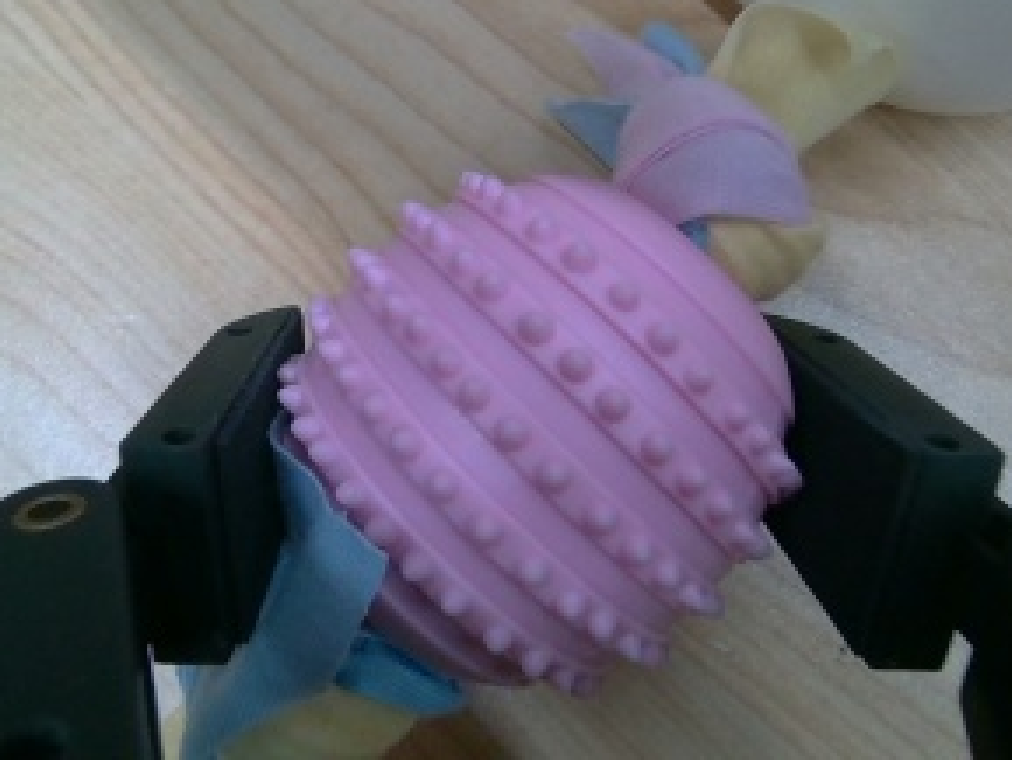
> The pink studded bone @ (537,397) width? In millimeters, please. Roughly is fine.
About 46 mm across.
